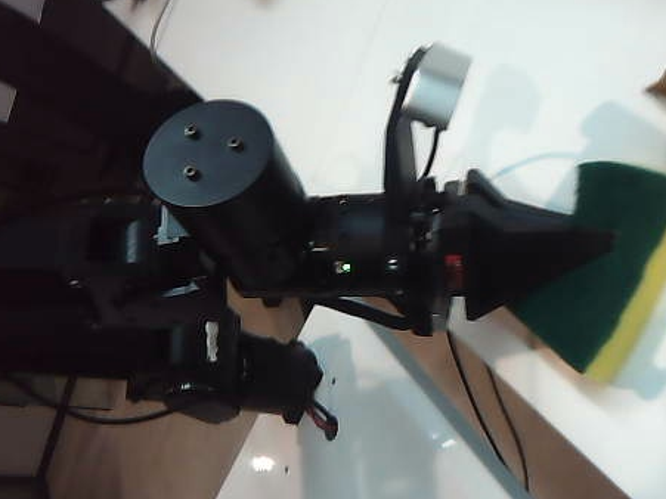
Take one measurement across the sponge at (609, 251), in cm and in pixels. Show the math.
True span ≈ 10.4 cm
Endpoints: (551, 347), (658, 173)
Span in the image = √((658 - 551)² + (347 - 173)²) = 204 px
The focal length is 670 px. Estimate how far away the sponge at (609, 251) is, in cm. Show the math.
Distance = focal length × true span / span in the image = 670 × 10.4 / 204 = 34.2 cm
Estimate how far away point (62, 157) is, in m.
3.642
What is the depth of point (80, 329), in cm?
37.1
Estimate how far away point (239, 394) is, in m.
0.501
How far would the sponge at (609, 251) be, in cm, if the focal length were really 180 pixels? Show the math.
Distance = focal length × true span / span in the image = 180 × 10.4 / 204 = 9.2 cm
